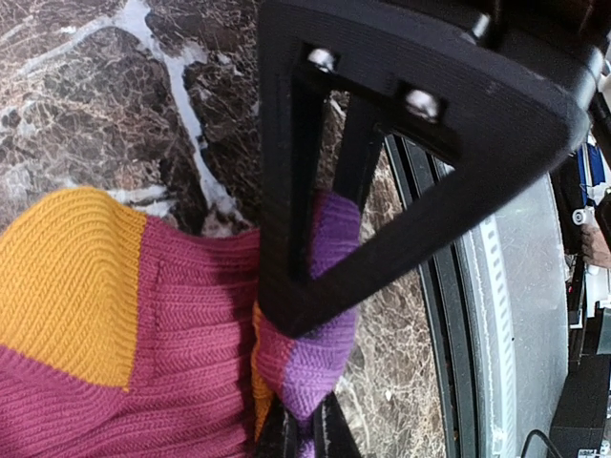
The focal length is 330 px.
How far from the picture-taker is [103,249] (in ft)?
0.211

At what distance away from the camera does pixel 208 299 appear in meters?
0.085

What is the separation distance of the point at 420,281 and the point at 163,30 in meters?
0.161

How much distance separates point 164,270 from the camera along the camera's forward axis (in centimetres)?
8.0

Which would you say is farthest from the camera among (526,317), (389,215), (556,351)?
(556,351)

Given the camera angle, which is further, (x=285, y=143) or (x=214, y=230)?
(x=214, y=230)

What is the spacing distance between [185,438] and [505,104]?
0.100 meters

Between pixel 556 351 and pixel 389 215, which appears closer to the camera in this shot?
pixel 389 215

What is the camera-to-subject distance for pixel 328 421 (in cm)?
7.1

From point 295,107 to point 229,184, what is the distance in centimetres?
4.6

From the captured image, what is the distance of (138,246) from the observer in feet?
0.251

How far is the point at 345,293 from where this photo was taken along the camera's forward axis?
69mm

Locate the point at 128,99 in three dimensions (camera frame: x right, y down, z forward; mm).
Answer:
(-52, -40, 86)

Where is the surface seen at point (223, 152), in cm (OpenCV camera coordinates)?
(-2.4, -2.6, 10.4)

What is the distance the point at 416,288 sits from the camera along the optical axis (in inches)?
6.12

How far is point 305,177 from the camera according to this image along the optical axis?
0.238 feet

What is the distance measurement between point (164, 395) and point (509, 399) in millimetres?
288

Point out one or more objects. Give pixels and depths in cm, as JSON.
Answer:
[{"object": "cuff", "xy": [319, 354], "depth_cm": 8.0}]
